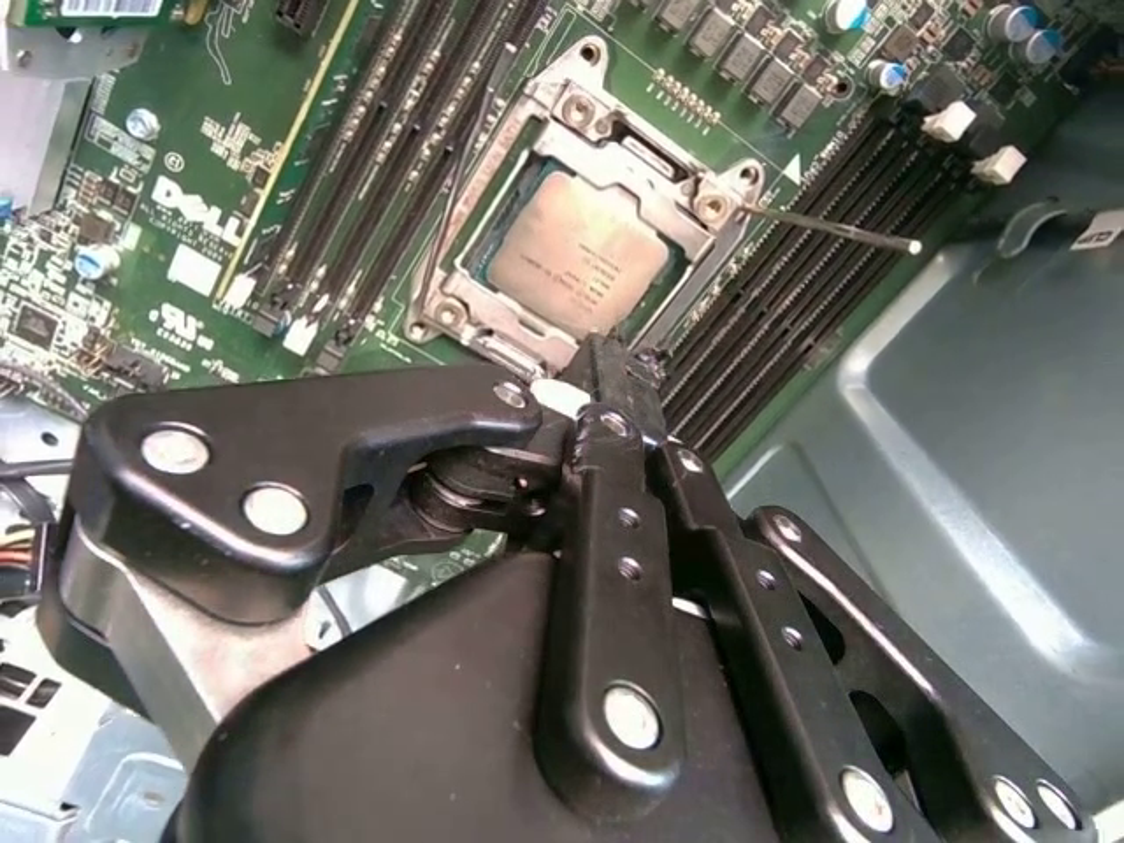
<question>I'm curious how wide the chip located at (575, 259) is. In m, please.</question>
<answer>0.043</answer>
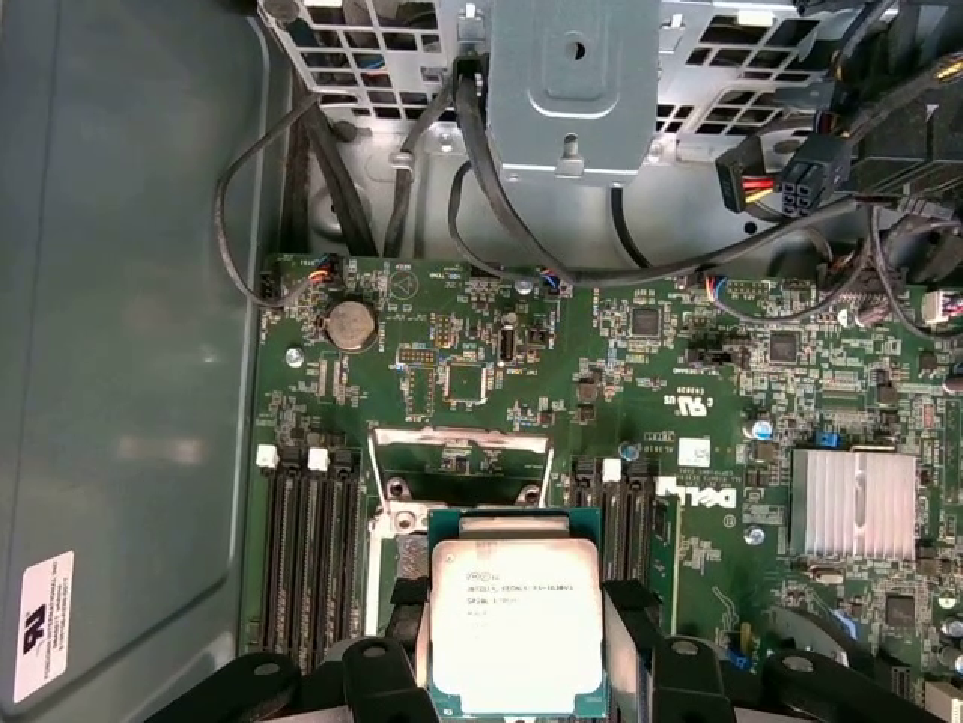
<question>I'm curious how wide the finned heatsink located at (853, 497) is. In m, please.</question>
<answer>0.047</answer>
